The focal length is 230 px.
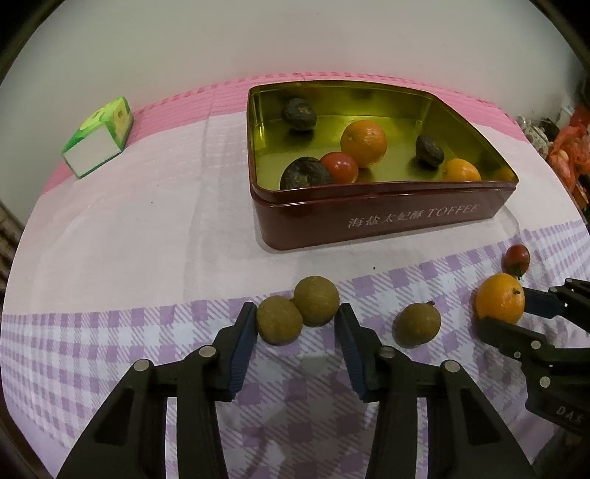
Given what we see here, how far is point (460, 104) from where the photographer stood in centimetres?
31.7

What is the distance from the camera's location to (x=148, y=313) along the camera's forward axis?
125mm

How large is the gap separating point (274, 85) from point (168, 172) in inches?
5.67

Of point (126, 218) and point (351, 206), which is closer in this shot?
point (351, 206)

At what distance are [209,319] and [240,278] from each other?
3.3cm

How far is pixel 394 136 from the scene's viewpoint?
0.223m

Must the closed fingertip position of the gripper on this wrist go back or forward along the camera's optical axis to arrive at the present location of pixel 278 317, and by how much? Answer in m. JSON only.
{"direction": "back", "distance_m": 0.024}

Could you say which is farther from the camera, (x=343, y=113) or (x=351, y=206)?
(x=343, y=113)

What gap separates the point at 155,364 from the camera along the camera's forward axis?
0.108 m

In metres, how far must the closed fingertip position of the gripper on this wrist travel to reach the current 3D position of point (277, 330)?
0.027

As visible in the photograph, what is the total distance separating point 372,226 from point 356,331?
75 millimetres

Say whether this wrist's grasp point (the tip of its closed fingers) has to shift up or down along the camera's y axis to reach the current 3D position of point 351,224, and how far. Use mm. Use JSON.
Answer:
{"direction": "up", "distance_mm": 50}

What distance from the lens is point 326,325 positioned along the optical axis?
124 millimetres

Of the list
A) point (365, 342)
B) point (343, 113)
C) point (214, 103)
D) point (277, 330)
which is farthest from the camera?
point (214, 103)

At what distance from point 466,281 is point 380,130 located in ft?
0.460

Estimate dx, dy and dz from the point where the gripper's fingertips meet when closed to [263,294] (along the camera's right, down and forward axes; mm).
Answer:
(-19, -7, 4)

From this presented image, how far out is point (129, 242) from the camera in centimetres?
15.5

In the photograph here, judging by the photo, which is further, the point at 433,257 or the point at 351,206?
the point at 433,257

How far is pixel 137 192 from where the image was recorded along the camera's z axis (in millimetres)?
186

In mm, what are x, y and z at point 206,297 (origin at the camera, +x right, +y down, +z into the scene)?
(-56, 30, 132)

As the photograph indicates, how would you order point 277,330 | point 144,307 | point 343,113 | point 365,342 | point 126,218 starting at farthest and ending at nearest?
point 343,113
point 126,218
point 144,307
point 277,330
point 365,342

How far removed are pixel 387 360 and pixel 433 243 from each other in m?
0.115

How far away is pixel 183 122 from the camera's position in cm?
25.5

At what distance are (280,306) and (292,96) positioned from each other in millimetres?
222

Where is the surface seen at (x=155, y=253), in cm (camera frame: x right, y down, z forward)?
(-10.7, 0.3, 14.9)

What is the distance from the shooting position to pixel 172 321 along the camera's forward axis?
12.3 cm

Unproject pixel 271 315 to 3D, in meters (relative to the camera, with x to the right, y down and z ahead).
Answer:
(-0.012, 0.032, 0.107)
